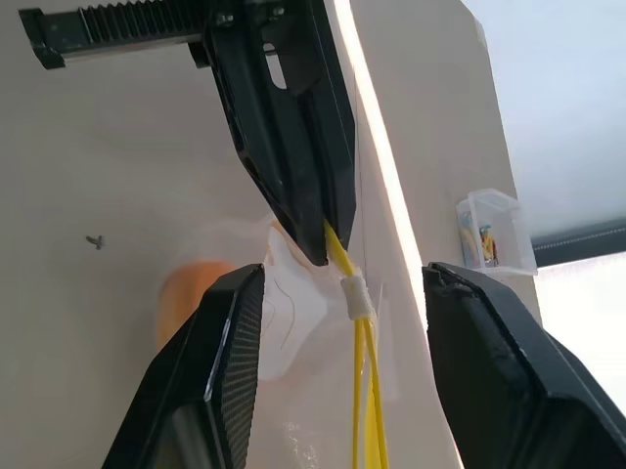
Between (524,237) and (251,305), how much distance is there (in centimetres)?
54.8

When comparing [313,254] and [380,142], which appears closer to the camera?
[313,254]

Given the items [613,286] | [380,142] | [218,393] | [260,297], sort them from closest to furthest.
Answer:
[218,393], [260,297], [380,142], [613,286]

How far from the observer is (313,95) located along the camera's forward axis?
0.366ft

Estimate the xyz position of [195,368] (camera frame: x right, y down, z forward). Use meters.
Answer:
(-0.018, 0.022, 0.063)

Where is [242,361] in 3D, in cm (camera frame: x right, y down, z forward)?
(-1.2, 2.4, 7.3)

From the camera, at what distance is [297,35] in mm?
113

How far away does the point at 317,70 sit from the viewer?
0.11 m

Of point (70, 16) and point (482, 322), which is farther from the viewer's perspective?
point (70, 16)

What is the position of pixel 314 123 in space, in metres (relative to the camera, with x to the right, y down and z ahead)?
(0.003, -0.032, 0.111)

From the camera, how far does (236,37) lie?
0.10m

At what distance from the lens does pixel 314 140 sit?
0.368 ft

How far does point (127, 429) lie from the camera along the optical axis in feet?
0.19

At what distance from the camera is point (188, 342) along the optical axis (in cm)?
6.8

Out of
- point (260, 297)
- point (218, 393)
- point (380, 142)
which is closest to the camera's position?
point (218, 393)

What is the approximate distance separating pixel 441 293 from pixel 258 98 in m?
0.07

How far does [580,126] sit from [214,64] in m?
1.01

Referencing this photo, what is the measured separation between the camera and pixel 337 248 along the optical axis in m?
0.12

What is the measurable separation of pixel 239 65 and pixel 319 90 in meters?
0.02

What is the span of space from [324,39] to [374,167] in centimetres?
30.5

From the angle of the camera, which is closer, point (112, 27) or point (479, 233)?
point (112, 27)

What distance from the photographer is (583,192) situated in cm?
84.7
